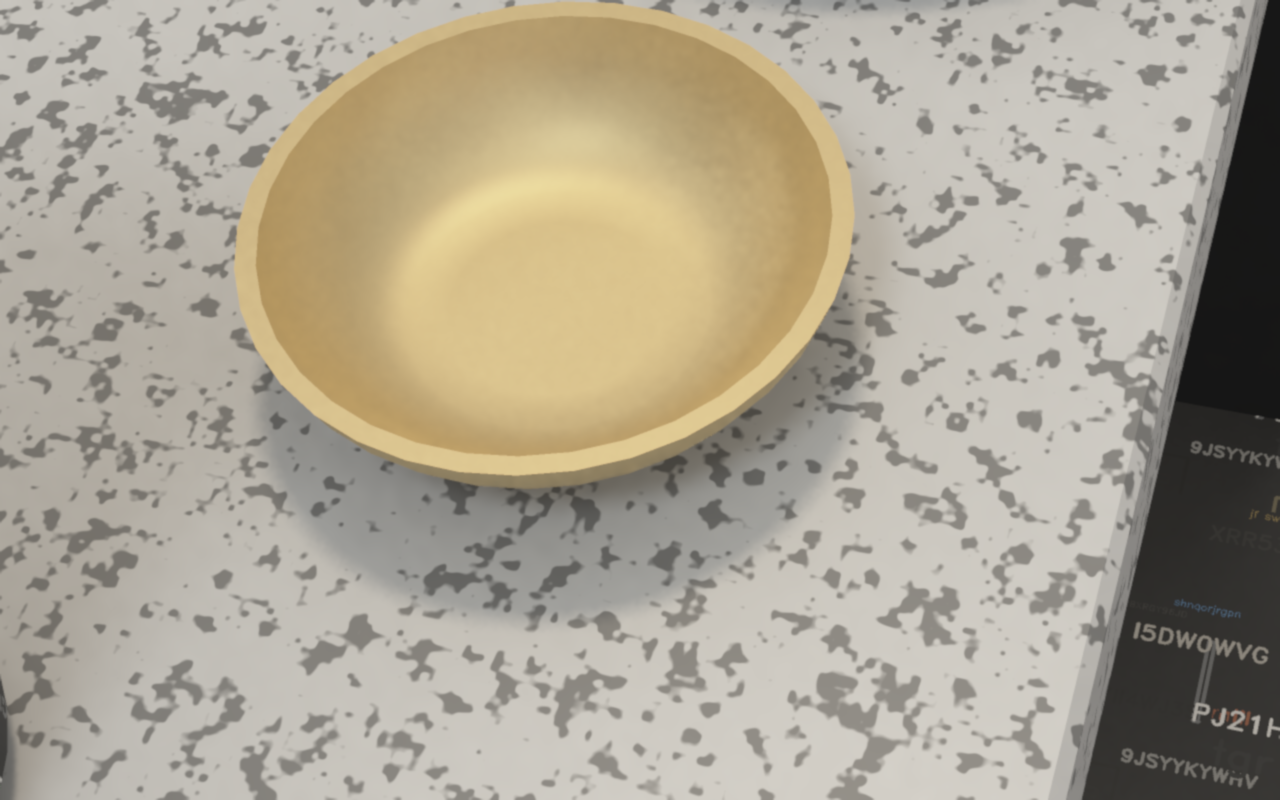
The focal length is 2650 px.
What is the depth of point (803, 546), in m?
0.35
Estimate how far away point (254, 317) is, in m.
0.36
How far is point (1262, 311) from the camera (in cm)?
122.4
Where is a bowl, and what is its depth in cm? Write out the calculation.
Pixel: (545, 243)
Edges: (235, 274), (854, 216)
Size in pixels = sqrt((854 - 235)**2 + (274 - 216)**2) = 622 px
Physical size ~ 8.5 cm
Distance from the camera = focal length * physical size / size in pixels = 2650 * 8.5 / 622 = 36.2 cm
